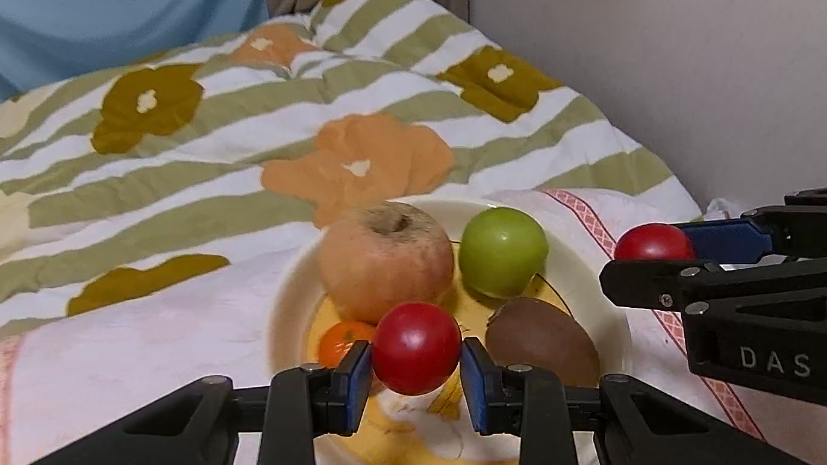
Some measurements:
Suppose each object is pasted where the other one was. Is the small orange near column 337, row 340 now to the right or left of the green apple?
Right.
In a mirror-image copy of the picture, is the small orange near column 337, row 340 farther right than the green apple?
Yes.
